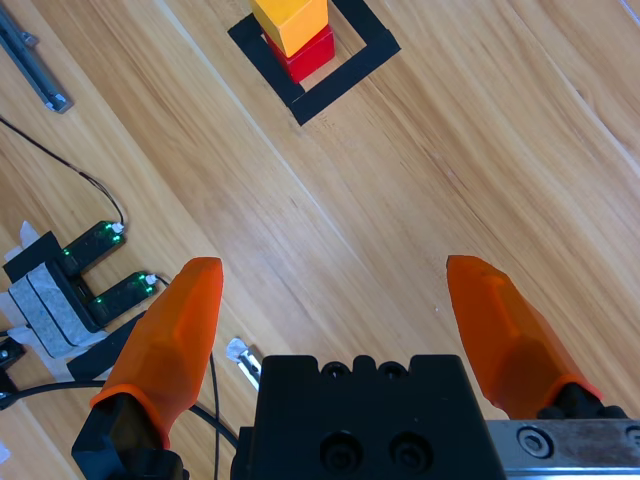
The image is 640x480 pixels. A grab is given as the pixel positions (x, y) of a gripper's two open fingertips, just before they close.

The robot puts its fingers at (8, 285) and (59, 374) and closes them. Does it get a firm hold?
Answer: No

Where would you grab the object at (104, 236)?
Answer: [[63, 242], [120, 329]]

